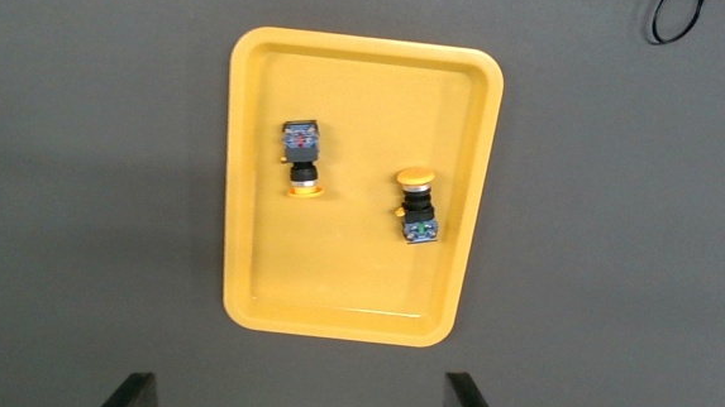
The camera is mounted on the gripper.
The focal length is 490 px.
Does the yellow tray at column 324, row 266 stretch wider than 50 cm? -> no
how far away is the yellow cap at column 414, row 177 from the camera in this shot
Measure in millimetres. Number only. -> 502
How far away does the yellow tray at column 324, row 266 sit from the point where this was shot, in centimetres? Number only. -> 57.2
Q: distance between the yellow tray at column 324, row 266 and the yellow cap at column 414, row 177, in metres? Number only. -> 0.151
